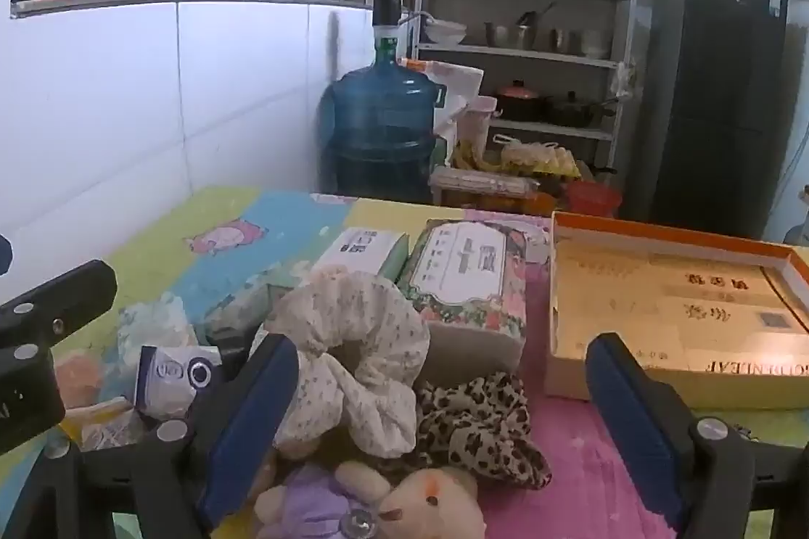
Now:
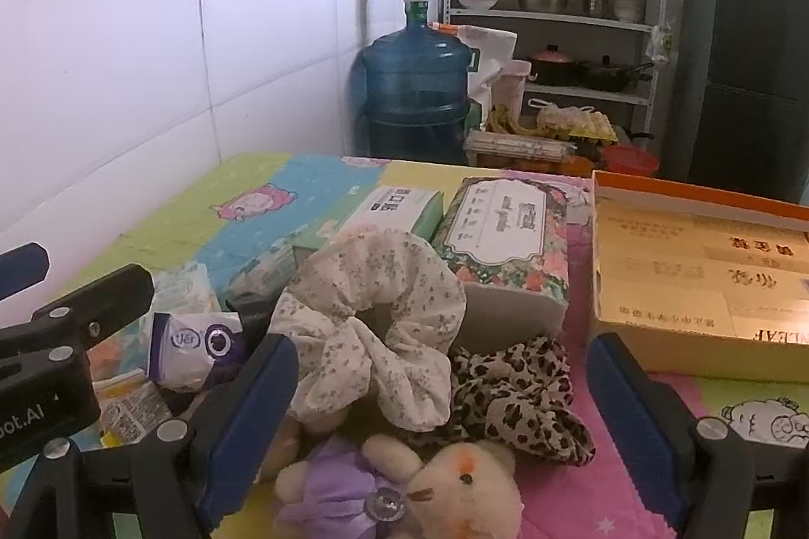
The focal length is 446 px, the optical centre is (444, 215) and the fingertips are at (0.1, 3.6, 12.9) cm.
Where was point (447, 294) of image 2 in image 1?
[412, 332]
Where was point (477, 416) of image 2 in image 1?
[440, 444]
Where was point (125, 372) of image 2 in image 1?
[107, 399]
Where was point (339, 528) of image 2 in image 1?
out of view
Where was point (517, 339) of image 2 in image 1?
[478, 374]
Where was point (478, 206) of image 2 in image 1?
[441, 248]
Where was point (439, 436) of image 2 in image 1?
[406, 462]
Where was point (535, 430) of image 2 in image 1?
[494, 457]
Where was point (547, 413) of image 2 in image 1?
[506, 441]
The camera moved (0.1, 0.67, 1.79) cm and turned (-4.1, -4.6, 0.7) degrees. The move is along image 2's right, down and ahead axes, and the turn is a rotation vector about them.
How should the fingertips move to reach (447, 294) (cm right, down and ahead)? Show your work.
Match in image 1: (412, 332)
Lens distortion: small
Corrected for the turn = (412, 332) rotated by (4.1, 4.6, -0.7) degrees = (449, 298)
Shift in y = 298 - 294 = 4 px, too small to triangulate
Depth: about 22.1 cm
Right of the camera = (x - centre x) * depth / focal length = (447 - 444) * 22.1 / 446 = 0.1 cm
Down from the camera = (y - centre y) * depth / focal length = (294 - 215) * 22.1 / 446 = 3.9 cm
Offset = (right, down, depth) - fingertips = (0.1, 3.9, 22.1) - (0.1, 3.6, 12.9) = (0.0, 0.3, 9.2) cm
Would the fingertips close on that exact spot? no
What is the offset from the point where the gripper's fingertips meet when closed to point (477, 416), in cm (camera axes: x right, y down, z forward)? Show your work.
Match in image 1: (440, 444)
Lens distortion: too large to triangulate
Depth: about 18.9 cm
Right of the camera: about 1.5 cm
Down from the camera: about 9.2 cm
Offset = (right, down, depth) - fingertips = (1.5, 9.2, 18.9) - (0.1, 3.6, 12.9) = (1.4, 5.6, 6.0) cm
Would the fingertips close on that exact spot? no
